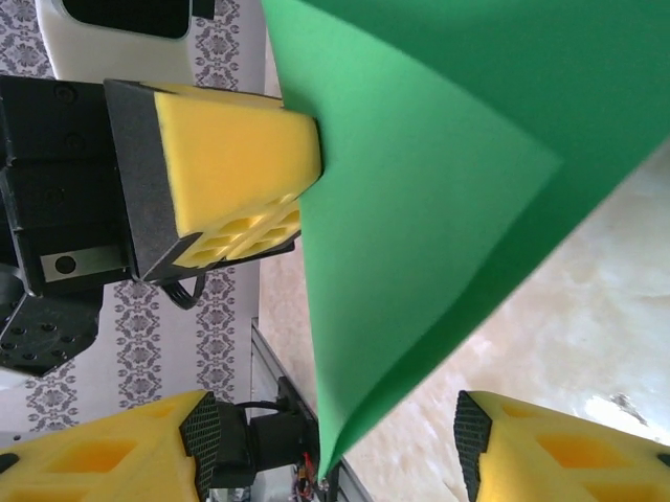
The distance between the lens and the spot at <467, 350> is 24.9 centimeters.
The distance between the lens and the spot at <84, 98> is 12.9 centimeters.
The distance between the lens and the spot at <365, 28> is 8.0 centimeters.
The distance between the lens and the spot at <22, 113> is 12.0 centimeters.
